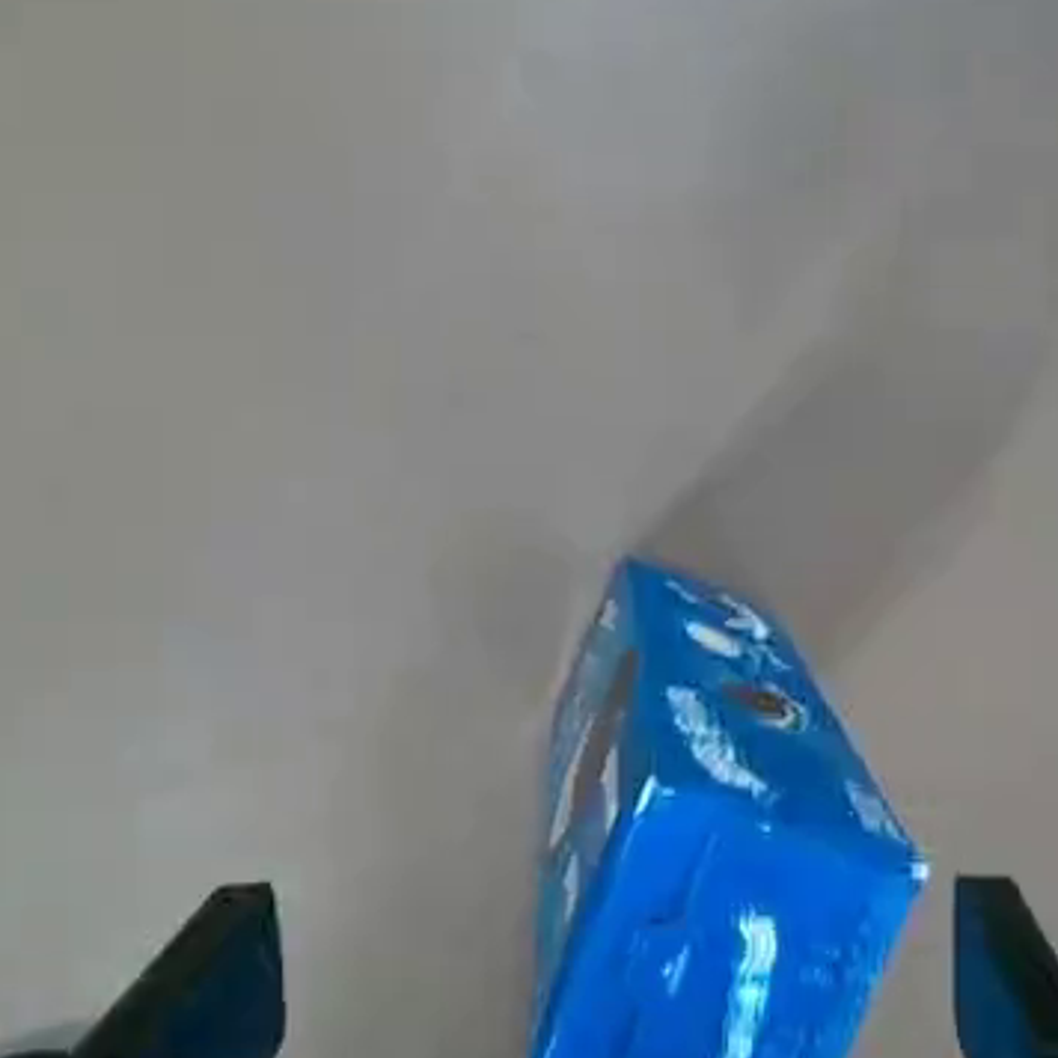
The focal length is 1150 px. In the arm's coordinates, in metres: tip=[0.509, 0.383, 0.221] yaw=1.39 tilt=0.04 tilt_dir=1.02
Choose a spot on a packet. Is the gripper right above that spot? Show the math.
Packet: pixel (705, 910)
Where the gripper would land: (634, 739)
Gap right in the image ≈ 0.012 m
Gap up in the image ≈ -0.022 m
Image right, in the arm's axes = (cos(yaw), sin(yaw)) = (cos(1.39), sin(1.39)) = (0.180, 0.984)
Image up, in the arm's axes = (-sin(yaw), cos(yaw)) = (-0.984, 0.180)
Move = gap right × image right + gap up × image up = 0.012 × (0.180, 0.984) + (-0.022) × (-0.984, 0.180) = (0.024, 0.008) m
New position = tip + move = (0.509, 0.383) + (0.024, 0.008) = (0.533, 0.391) m
Length of the move = √(0.024² + 0.008²) = 0.025 m
Lined up (within 0.02 m)? 0.025 ≥ 0.02, so no
